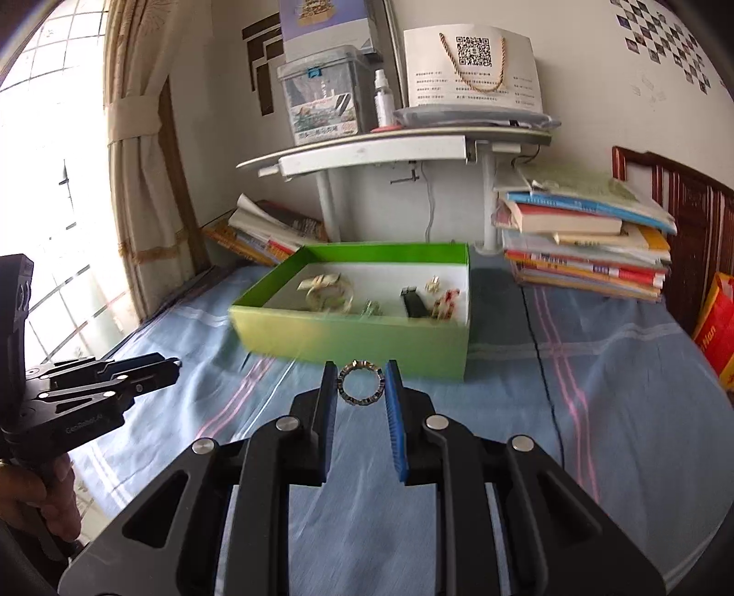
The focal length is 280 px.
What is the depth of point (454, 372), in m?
0.260
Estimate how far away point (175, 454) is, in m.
0.212
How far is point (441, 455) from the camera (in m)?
0.067
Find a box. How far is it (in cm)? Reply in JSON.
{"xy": [271, 319], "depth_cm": 30.0}
